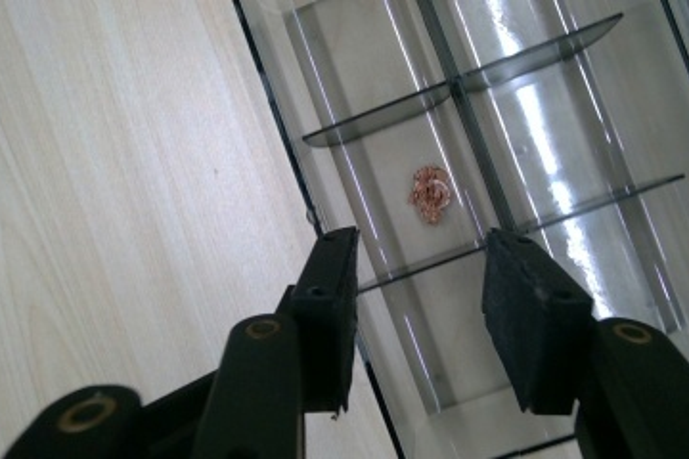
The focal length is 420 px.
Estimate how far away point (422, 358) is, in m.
0.17
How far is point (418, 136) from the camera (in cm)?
17.2
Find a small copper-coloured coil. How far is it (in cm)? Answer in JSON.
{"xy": [431, 194], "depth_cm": 17.1}
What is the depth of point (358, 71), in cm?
17.4
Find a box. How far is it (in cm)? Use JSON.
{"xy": [588, 123], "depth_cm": 16.7}
